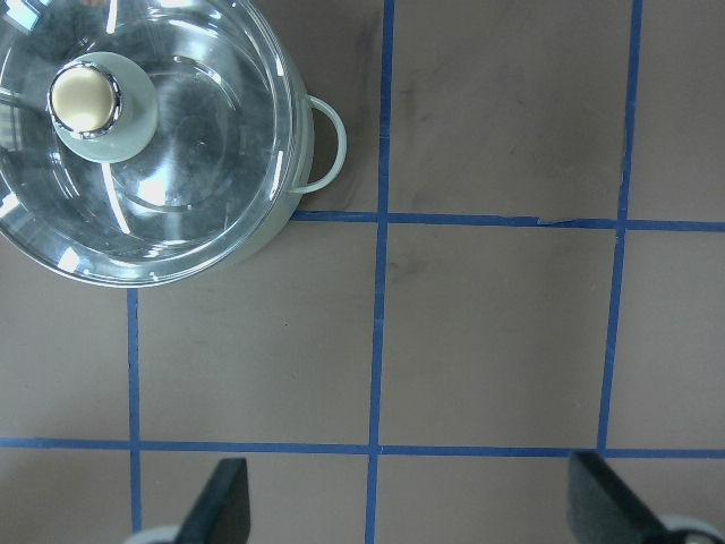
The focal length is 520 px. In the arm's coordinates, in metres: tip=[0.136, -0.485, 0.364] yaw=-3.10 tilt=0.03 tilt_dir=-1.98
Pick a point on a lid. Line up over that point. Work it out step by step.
Lid: at (147, 110)
Spot straight below the gripper: (373, 307)
Offset right in the image: about -0.148 m
Offset up in the image: about 0.153 m
Image right, in the arm's axes = (cos(yaw), sin(yaw)) = (cos(-3.10), sin(-3.10)) = (-0.999, -0.042)
Image up, in the arm's axes = (-sin(yaw), cos(yaw)) = (0.042, -0.999)
Move = offset right * image right + offset up * image up = -0.148 * (-0.999, -0.042) + 0.153 * (0.042, -0.999) = (0.154, -0.147) m
Goal = tip + move = (0.136, -0.485) + (0.154, -0.147) = (0.290, -0.632) m
Distance to move = sqrt(0.154^2 + (-0.147)^2) = 0.213 m
Lined up before moving (within 0.02 m)? 0.213 >= 0.02, so no
